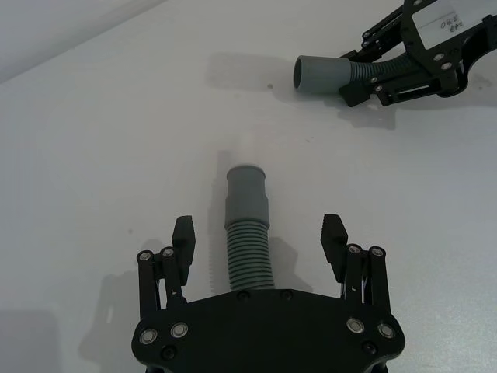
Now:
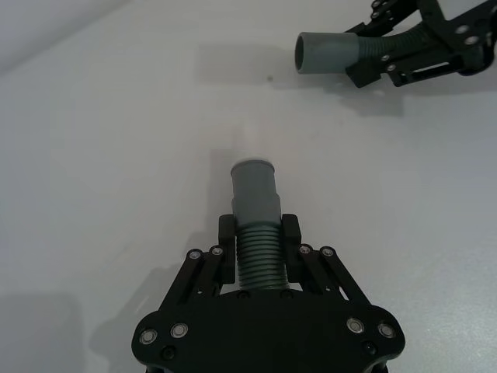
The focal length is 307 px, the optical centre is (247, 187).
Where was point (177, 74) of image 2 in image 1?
[188, 86]
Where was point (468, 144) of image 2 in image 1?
[452, 153]
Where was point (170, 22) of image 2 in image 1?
[183, 41]
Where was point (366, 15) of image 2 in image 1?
[360, 39]
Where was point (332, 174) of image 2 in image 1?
[328, 177]
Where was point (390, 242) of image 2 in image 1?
[380, 239]
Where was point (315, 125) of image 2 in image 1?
[313, 134]
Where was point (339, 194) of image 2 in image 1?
[334, 195]
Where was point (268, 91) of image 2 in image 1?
[271, 103]
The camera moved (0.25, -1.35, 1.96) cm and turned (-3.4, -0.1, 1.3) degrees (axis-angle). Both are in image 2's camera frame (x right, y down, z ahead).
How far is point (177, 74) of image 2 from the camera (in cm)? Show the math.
Match in image 1: (188, 86)
Lens distortion: small
Corrected for the turn = (188, 86) rotated by (3.4, 0.1, -1.3) degrees = (185, 67)
Disparity in x = 185 − 177 = 8 px, too small to triangulate
Depth by eye ≈ 25.3 cm
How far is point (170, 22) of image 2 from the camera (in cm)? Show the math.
Match in image 1: (183, 41)
Lens distortion: small
Corrected for the turn = (183, 41) rotated by (3.4, 0.1, -1.3) degrees = (178, 20)
Disparity in x = 178 − 170 = 8 px, too small to triangulate
Depth by eye ≈ 28.0 cm
